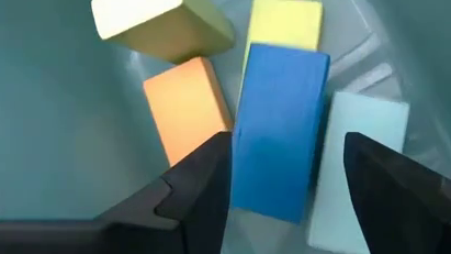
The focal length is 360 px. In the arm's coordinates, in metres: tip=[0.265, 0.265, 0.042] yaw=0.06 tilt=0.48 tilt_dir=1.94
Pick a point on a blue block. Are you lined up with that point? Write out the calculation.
Blue block: pixel (281, 102)
Spot straight below the gripper: (290, 150)
Gap right in the picture ≈ -0.003 m
Gap up in the picture ≈ 0.017 m
Picture right, in the arm's axes = (cos(yaw), sin(yaw)) = (cos(0.06), sin(0.06)) = (0.998, 0.060)
Picture up, in the arm's axes = (-sin(yaw), cos(yaw)) = (-0.060, 0.998)
Move = gap right · picture right + gap up · picture up = -0.003 · (0.998, 0.060) + 0.017 · (-0.060, 0.998) = (-0.004, 0.017) m
Target = tip + move = (0.265, 0.265) + (-0.004, 0.017) = (0.261, 0.282) m
Length of the move = √((-0.004)² + 0.017²) = 0.017 m
Lined up (within 0.02 m)? 0.017 < 0.02, so yes
